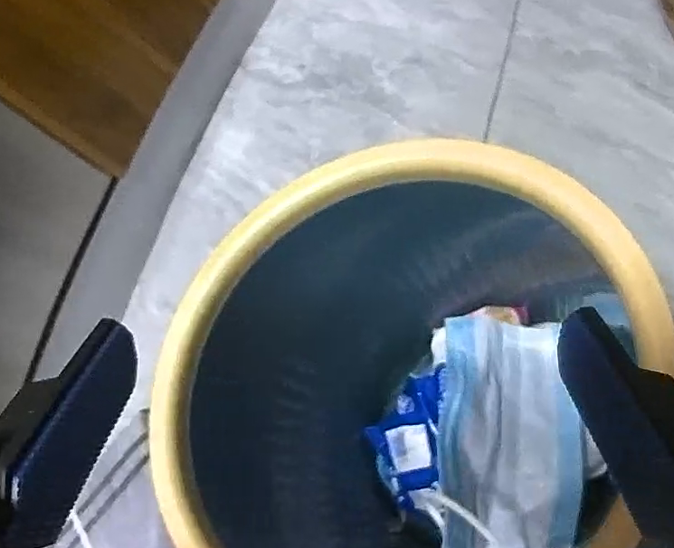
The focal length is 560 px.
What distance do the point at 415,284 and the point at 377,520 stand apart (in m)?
0.19

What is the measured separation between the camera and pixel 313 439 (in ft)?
1.28

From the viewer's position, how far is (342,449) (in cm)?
42.3

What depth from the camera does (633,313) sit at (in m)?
0.20

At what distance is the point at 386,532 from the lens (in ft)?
1.30

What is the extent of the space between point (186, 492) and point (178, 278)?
1.603ft

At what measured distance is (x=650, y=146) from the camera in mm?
467

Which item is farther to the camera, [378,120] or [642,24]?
[378,120]

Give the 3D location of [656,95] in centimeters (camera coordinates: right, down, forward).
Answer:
(32.5, -16.8, 47.6)

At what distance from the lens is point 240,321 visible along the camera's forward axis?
324 mm

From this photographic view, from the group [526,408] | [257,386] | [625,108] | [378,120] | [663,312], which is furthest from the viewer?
[378,120]

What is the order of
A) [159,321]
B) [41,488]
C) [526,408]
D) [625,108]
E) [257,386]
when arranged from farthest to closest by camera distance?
[159,321]
[625,108]
[257,386]
[526,408]
[41,488]

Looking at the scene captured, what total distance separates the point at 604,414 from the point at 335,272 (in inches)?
10.18

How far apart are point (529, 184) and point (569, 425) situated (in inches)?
5.91

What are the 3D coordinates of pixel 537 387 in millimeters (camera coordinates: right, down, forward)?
(120, 73, 321)

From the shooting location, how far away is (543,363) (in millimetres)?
332

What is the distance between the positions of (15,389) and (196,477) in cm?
49.5

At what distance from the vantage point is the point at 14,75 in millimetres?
541

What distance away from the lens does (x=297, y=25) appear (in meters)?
0.80

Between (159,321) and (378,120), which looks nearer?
(378,120)

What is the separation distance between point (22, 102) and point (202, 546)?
21.49 inches

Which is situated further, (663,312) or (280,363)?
(280,363)

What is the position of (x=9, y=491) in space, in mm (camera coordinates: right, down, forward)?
(-49, 35, 69)
